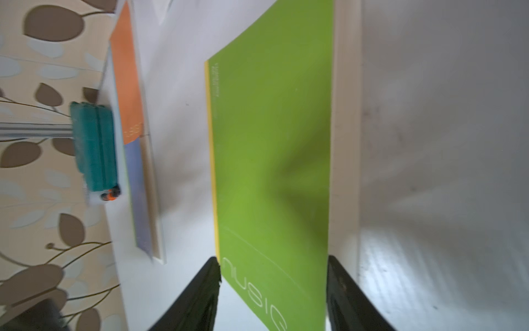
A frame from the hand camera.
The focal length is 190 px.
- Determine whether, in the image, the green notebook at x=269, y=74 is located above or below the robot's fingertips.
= above
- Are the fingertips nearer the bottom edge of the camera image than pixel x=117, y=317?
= no
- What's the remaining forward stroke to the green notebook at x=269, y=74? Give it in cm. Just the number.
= 9
